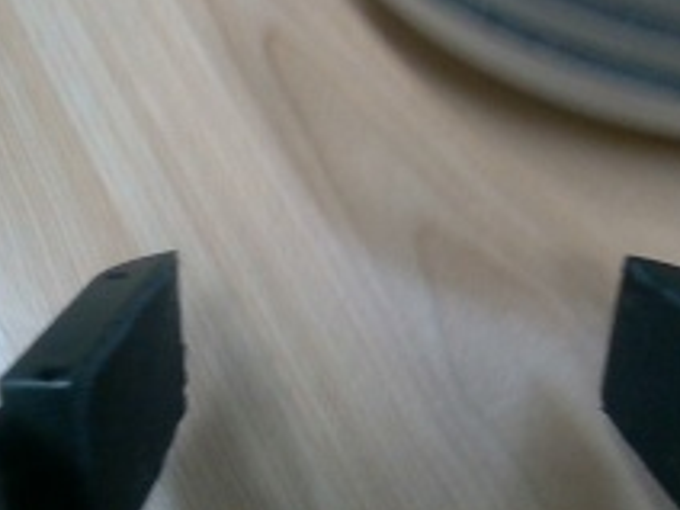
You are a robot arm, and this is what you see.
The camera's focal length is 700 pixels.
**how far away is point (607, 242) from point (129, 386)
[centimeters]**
9.2 cm

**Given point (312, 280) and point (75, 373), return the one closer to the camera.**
point (75, 373)

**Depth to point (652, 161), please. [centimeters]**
13.9 cm

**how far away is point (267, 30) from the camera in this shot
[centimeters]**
15.4 cm

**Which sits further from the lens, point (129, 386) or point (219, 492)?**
point (219, 492)

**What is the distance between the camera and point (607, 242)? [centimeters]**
12.9 cm

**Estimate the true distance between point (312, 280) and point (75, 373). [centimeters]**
6.2 cm

